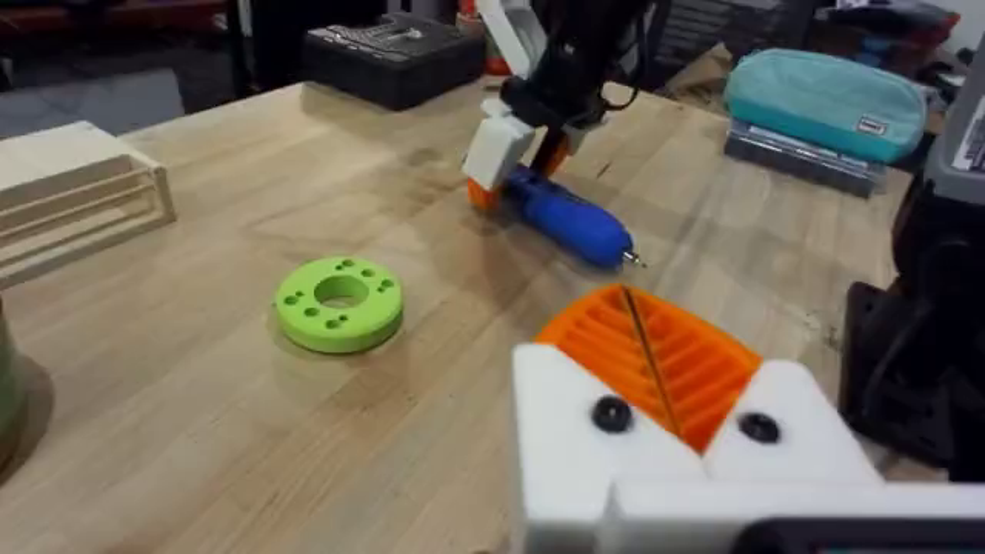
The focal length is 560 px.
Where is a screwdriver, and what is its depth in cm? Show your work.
Location: (559, 213)
Opposite edges: (561, 243), (588, 202)
Size in the image = √((588 − 561)² + (243 − 202)²) = 49 px
Physical size ≈ 4.4 cm
Distance from the camera = focal length × physical size ÷ size in the image = 560 × 4.4 ÷ 49 = 50.3 cm
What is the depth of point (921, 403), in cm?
38.5
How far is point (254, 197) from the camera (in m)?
0.518
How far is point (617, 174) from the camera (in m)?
0.665
